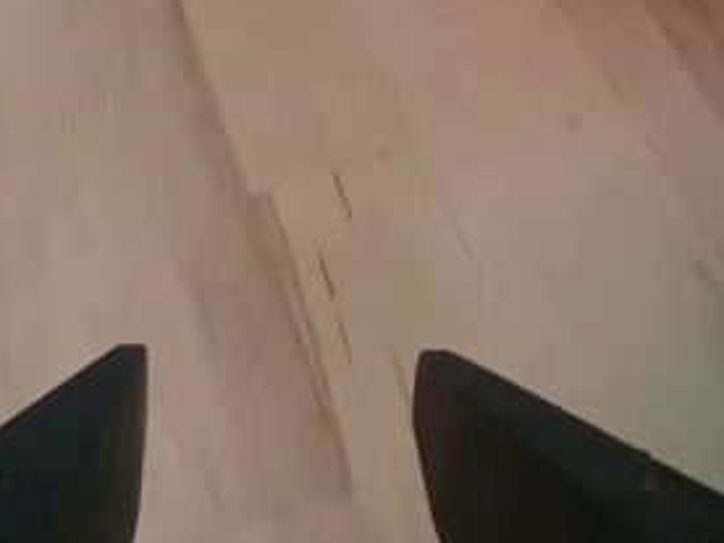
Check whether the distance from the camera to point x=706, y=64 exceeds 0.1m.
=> Yes
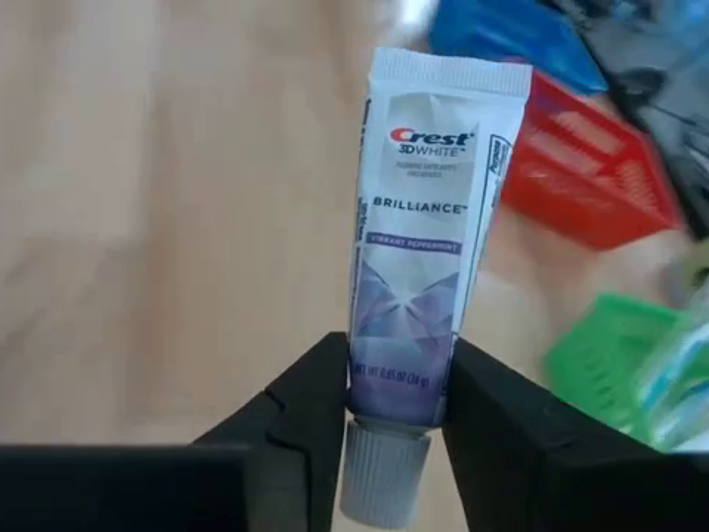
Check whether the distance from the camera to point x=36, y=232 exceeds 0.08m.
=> Yes
